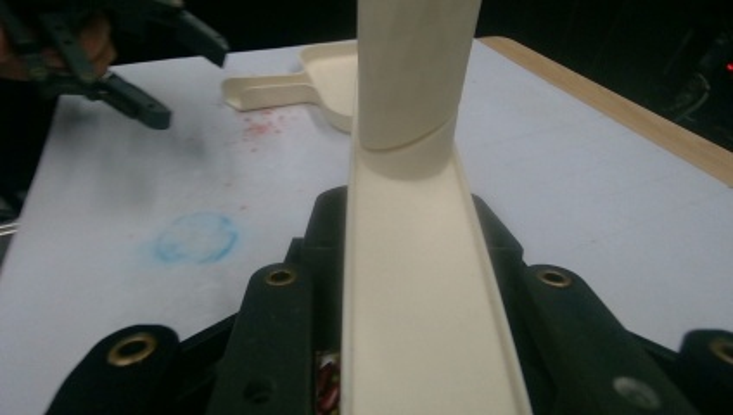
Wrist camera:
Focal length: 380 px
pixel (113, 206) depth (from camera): 25 cm.
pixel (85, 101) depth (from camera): 36 cm.
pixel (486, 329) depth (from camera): 7 cm.
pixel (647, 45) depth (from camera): 119 cm.
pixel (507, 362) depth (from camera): 6 cm.
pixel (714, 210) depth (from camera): 27 cm.
